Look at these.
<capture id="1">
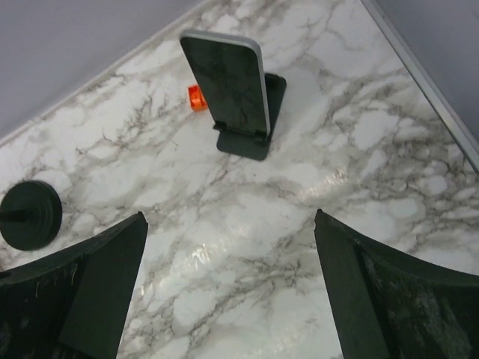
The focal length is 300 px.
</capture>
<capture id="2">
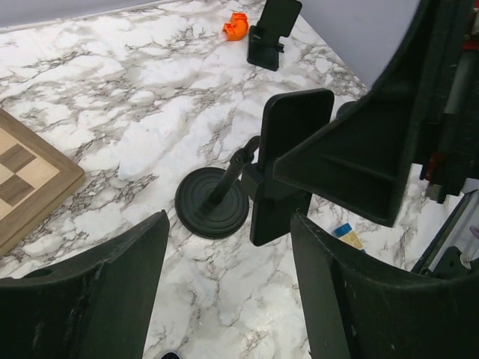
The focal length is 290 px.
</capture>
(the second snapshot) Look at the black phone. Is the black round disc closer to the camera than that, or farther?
farther
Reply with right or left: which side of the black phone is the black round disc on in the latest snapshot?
left
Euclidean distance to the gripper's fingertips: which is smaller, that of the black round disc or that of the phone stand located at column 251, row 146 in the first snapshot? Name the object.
the phone stand
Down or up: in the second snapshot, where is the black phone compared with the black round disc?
up
